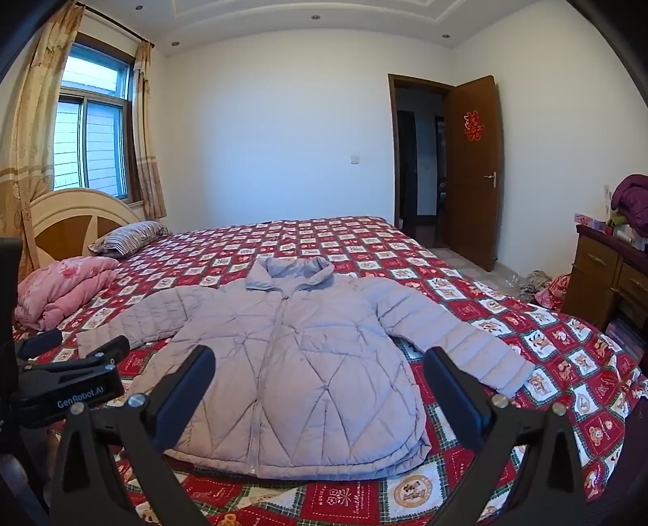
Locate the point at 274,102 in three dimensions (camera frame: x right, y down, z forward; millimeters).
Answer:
(-485, -1630, 2094)

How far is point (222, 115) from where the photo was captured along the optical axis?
2045 millimetres

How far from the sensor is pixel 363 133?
232.9cm

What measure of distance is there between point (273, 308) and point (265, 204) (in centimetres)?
206.3

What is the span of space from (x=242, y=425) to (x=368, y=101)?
278.7 cm

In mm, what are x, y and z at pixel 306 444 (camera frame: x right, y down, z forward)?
(-22, 237, 263)

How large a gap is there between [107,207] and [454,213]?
347.9 centimetres

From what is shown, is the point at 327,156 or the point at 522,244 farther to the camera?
the point at 327,156

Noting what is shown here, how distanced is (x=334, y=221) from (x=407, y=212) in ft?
9.935

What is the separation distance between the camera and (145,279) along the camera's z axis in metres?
0.854

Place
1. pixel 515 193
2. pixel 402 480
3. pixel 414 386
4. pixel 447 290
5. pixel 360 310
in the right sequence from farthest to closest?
pixel 515 193, pixel 447 290, pixel 360 310, pixel 414 386, pixel 402 480

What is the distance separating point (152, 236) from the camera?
146.5 cm

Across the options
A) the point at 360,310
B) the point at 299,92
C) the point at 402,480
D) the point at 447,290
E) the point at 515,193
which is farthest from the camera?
the point at 299,92

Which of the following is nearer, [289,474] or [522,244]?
[289,474]

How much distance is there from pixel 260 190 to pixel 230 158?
46.0 centimetres

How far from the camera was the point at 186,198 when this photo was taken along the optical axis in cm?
225.1

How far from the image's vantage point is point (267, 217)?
2486 mm

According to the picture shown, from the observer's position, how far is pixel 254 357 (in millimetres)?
410

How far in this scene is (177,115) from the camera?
1.935m

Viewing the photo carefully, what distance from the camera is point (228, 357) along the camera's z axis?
1.334ft

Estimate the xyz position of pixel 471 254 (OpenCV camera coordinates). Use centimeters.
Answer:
(167.2, -11.9, 246.4)

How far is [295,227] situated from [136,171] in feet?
5.319

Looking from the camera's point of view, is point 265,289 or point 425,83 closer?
point 265,289
